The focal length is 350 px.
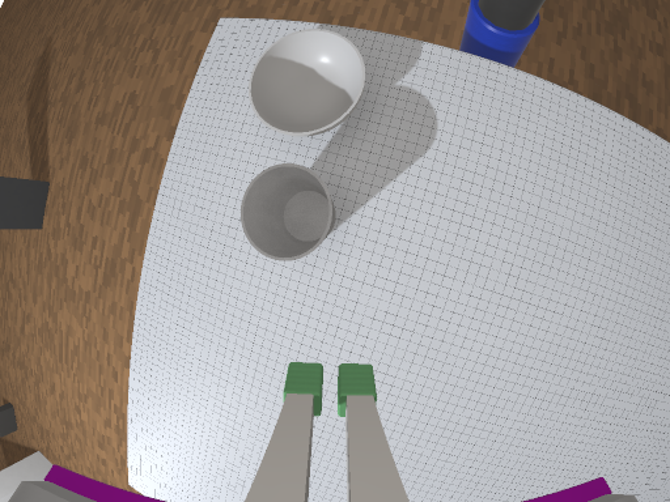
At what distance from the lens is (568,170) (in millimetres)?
329

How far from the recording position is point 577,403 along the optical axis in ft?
1.098

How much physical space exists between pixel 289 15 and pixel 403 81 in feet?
3.649

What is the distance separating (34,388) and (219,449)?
237.9 cm

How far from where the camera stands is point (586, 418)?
331 millimetres

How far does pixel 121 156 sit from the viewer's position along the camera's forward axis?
1.346 metres

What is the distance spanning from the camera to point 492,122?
0.346 metres

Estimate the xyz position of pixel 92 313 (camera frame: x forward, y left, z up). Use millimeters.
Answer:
(1431, 1222, -313)

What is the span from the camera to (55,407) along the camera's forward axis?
5.238 ft

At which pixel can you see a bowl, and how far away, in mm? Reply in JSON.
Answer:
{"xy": [306, 83], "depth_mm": 385}

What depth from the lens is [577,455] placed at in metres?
0.333

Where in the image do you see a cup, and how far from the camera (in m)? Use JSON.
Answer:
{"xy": [287, 212], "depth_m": 0.397}

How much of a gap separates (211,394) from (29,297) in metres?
2.102

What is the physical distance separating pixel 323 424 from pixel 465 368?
0.621 ft

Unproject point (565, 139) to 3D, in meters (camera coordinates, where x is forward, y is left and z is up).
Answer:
(0.328, -0.269, 0.130)

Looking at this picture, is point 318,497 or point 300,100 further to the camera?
point 318,497

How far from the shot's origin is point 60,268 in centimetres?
148.0

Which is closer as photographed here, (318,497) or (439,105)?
(439,105)

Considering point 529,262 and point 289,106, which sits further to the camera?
point 289,106
